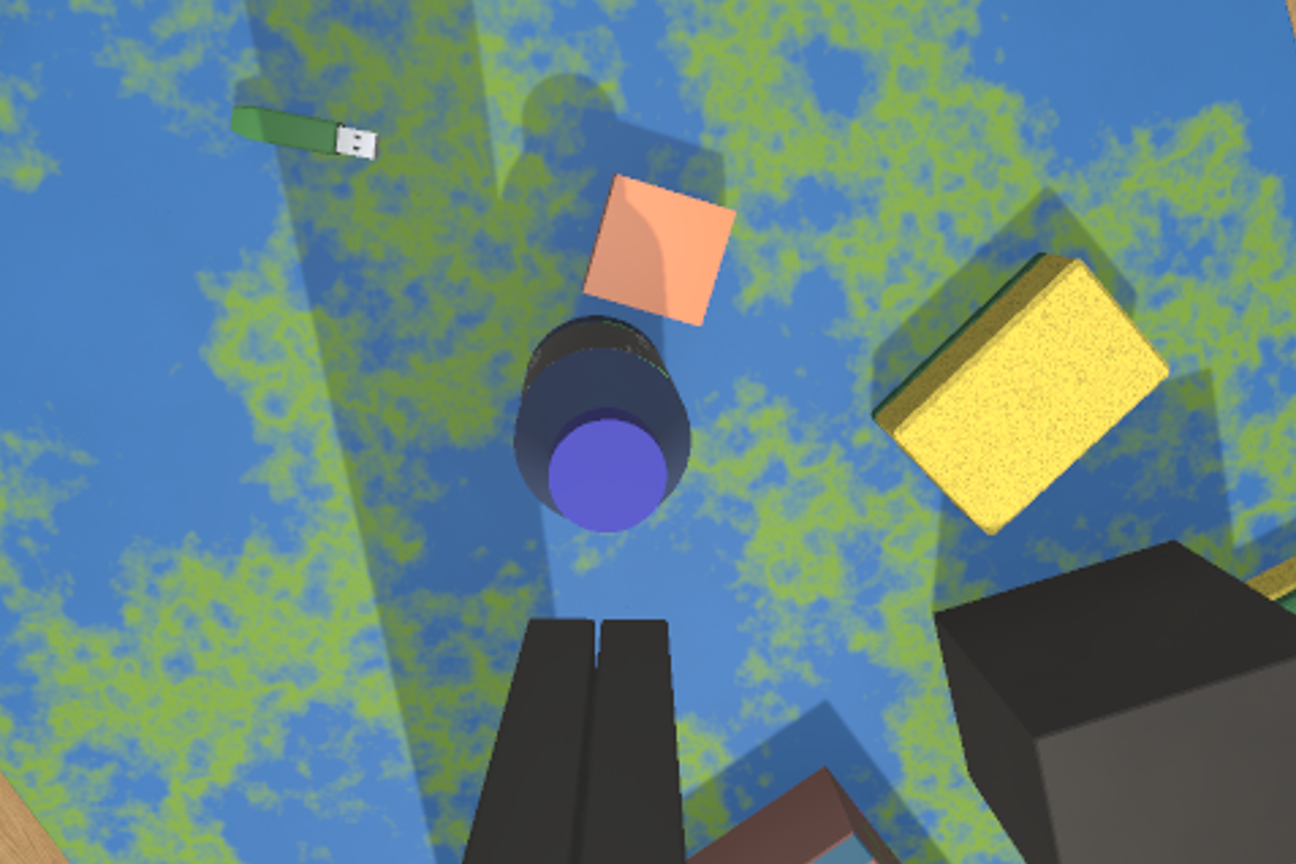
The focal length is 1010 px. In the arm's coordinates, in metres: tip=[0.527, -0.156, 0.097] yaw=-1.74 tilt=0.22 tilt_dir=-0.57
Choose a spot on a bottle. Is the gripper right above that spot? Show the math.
Bottle: at (601, 425)
Where the gripper would land: (585, 453)
Offset right in the image: about 0.004 m
Offset up in the image: about 0.007 m
Image right, in the arm's axes = (cos(yaw), sin(yaw)) = (cos(-1.74), sin(-1.74)) = (-0.168, -0.986)
Image up, in the arm's axes = (-sin(yaw), cos(yaw)) = (0.986, -0.168)
Move = offset right * image right + offset up * image up = 0.004 * (-0.168, -0.986) + 0.007 * (0.986, -0.168) = (0.006, -0.005) m
Goal = tip + move = (0.527, -0.156) + (0.006, -0.005) = (0.533, -0.161) m
Distance to move = sqrt(0.006^2 + (-0.005)^2) = 0.008 m
Lined up (within 0.02 m)? 0.008 < 0.02, so yes
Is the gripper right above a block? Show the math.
Block: at (658, 251)
Where the gripper would land: (585, 453)
Offset right in the image: about 0.025 m
Offset up in the image: about 0.044 m
Image right, in the arm's axes = (cos(yaw), sin(yaw)) = (cos(-1.74), sin(-1.74)) = (-0.168, -0.986)
Image up, in the arm's axes = (-sin(yaw), cos(yaw)) = (0.986, -0.168)
Move = offset right * image right + offset up * image up = 0.025 * (-0.168, -0.986) + 0.044 * (0.986, -0.168) = (0.039, -0.032) m
Goal = tip + move = (0.527, -0.156) + (0.039, -0.032) = (0.566, -0.188) m
Distance to move = sqrt(0.039^2 + (-0.032)^2) = 0.050 m
Lined up (within 0.02 m)? 0.050 >= 0.02, so no
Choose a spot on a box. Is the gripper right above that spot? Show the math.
Box: at (1150, 732)
Where the gripper would land: (585, 453)
Offset right in the image: about 0.176 m
Offset up in the image: about -0.097 m
Image right, in the arm's axes = (cos(yaw), sin(yaw)) = (cos(-1.74), sin(-1.74)) = (-0.168, -0.986)
Image up, in the arm's axes = (-sin(yaw), cos(yaw)) = (0.986, -0.168)
Move = offset right * image right + offset up * image up = 0.176 * (-0.168, -0.986) + (-0.097) * (0.986, -0.168) = (-0.125, -0.157) m
Goal = tip + move = (0.527, -0.156) + (-0.125, -0.157) = (0.402, -0.313) m
Distance to move = sqrt((-0.125)^2 + (-0.157)^2) = 0.201 m
Lined up (within 0.02 m)? 0.201 >= 0.02, so no
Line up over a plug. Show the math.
Plug: at (302, 131)
Where the gripper would land: (585, 453)
Offset right in the image: about -0.088 m
Offset up in the image: about 0.077 m
Image right, in the arm's axes = (cos(yaw), sin(yaw)) = (cos(-1.74), sin(-1.74)) = (-0.168, -0.986)
Image up, in the arm's axes = (-sin(yaw), cos(yaw)) = (0.986, -0.168)
Move = offset right * image right + offset up * image up = -0.088 * (-0.168, -0.986) + 0.077 * (0.986, -0.168) = (0.091, 0.074) m
Goal = tip + move = (0.527, -0.156) + (0.091, 0.074) = (0.618, -0.082) m
Distance to move = sqrt(0.091^2 + 0.074^2) = 0.117 m
Lined up to begin with (within 0.02 m)? 0.117 >= 0.02, so no
